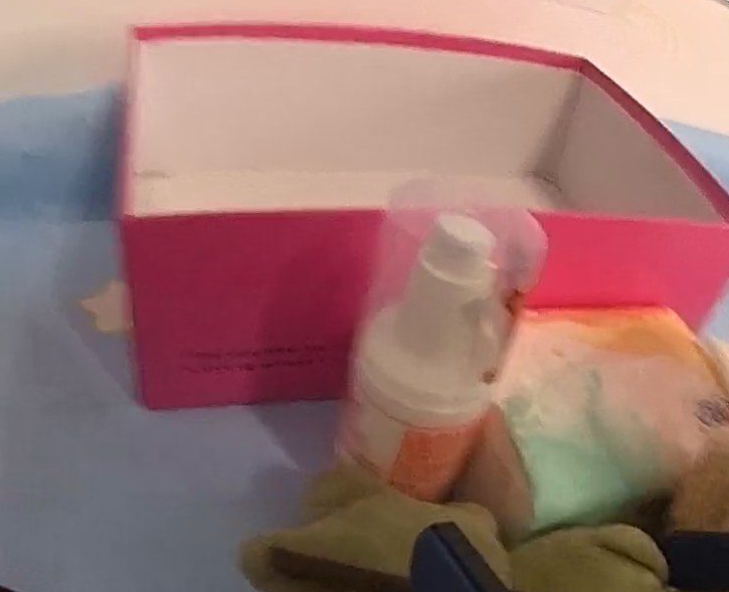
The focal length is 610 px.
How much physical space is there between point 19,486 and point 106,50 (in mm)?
260

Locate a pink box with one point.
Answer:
(245, 306)

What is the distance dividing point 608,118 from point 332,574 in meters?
0.323

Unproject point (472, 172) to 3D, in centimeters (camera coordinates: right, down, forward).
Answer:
(7.8, -8.4, 41.5)

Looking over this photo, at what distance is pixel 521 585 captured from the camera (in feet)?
0.500

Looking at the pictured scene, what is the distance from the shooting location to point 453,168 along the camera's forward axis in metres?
0.409

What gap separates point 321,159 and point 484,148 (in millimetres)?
113

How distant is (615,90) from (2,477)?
1.263 ft

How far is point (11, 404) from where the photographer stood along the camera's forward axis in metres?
0.223

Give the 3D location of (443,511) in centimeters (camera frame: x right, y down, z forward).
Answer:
(2.5, 5.9, 16.6)

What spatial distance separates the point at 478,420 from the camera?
189mm

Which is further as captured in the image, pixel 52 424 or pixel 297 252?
pixel 52 424

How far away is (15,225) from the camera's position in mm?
318

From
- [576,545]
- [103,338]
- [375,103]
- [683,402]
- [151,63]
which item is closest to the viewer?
[576,545]

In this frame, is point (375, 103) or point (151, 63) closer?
point (151, 63)

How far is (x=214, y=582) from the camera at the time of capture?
0.611 feet

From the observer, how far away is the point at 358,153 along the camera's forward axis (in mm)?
379

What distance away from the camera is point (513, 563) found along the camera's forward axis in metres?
0.160
